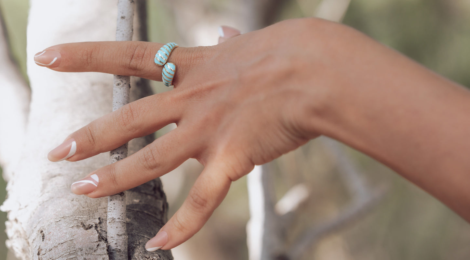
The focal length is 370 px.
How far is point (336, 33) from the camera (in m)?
0.150
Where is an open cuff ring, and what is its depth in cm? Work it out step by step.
Position in the image: (166, 65)
Endpoints: (165, 44), (167, 86)
Span in the image = √((167 − 165)² + (86 − 44)²) = 42 px
Real span ≈ 2.1 cm
Depth = focal length × real span ÷ span in the image = 370 × 2.1 ÷ 42 = 18.5 cm
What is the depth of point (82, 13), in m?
0.249
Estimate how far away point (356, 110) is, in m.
0.142
